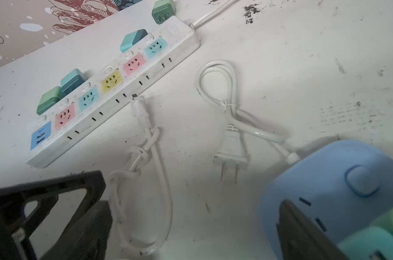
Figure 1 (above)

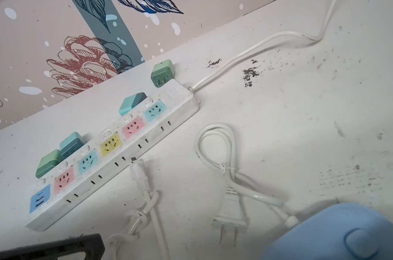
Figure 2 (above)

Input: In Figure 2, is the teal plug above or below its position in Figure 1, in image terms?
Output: below
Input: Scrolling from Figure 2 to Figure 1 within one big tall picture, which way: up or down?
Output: down
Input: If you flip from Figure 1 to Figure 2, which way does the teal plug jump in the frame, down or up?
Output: down
